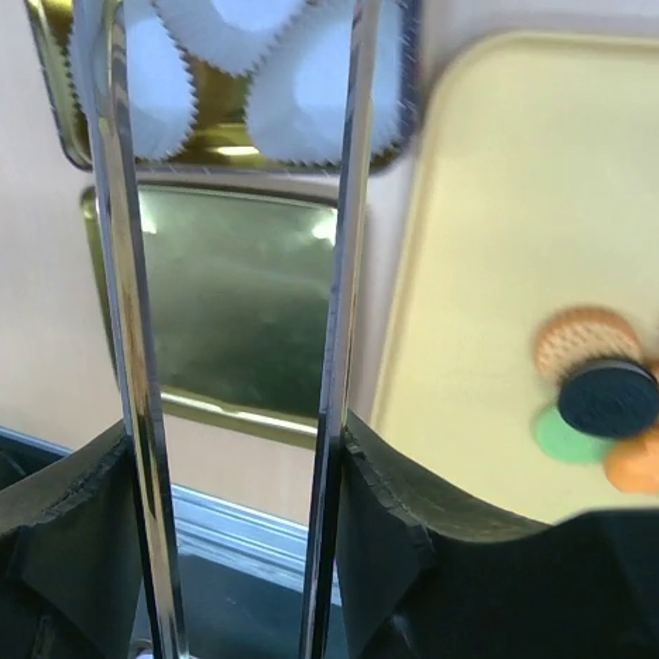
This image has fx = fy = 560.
1. Could you work out how far sideways the hand needs to shift to line up with the orange cookie near 579,335?
[A] 166 millimeters to the right
[B] 166 millimeters to the left
[A] 166 millimeters to the right
2. How far does the arm still need to advance before the fingertips are even with the orange cookie near 579,335?
[A] 101 millimeters
[B] 216 millimeters
[A] 101 millimeters
